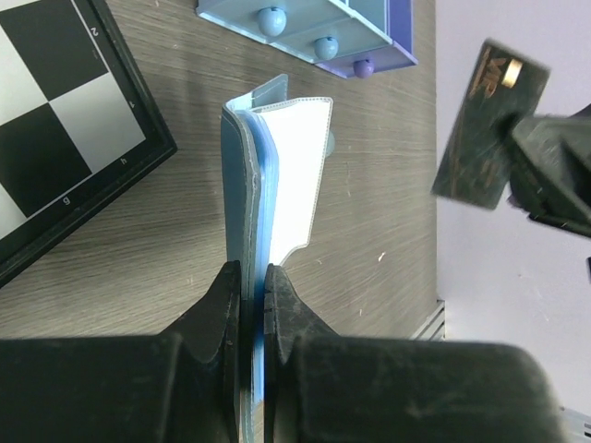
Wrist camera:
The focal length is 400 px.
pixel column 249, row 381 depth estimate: 11.2cm
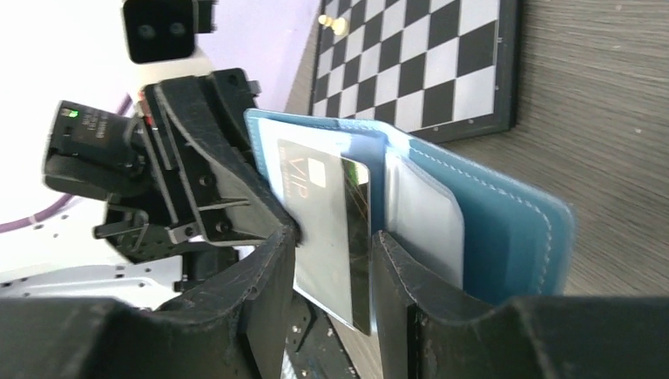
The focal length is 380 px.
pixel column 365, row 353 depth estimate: 37.4cm
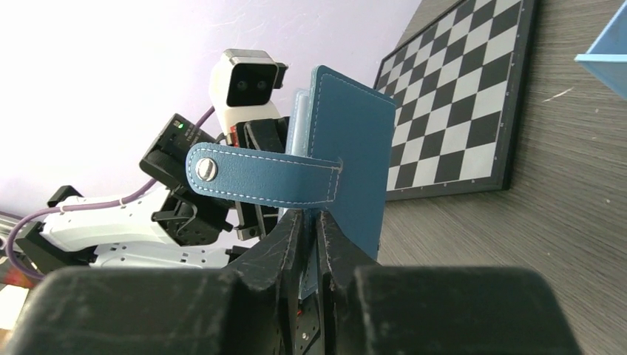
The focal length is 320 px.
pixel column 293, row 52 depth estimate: 69.7cm
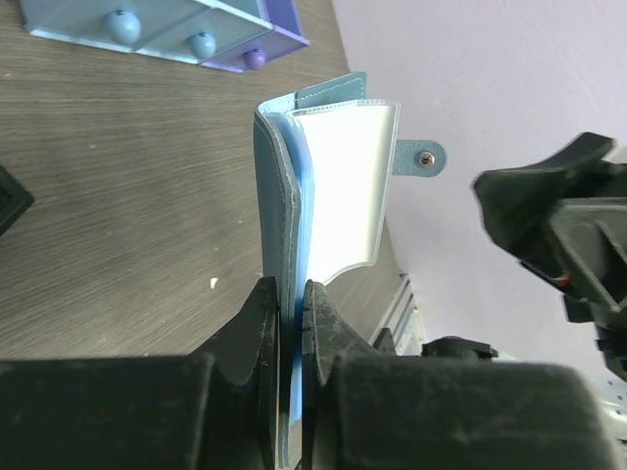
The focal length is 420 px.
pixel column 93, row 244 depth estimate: 23.6cm
